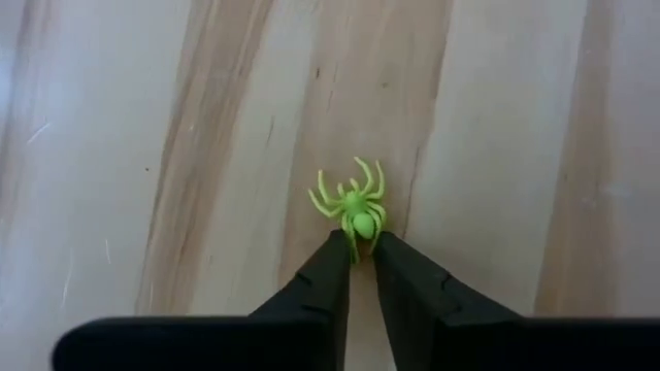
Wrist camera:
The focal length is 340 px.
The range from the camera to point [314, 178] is 11 centimetres.
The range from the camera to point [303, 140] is 11 centimetres.
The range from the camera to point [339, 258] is 8 centimetres.
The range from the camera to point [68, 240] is 11 centimetres.
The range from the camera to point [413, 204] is 11 centimetres.
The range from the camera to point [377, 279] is 10 centimetres.
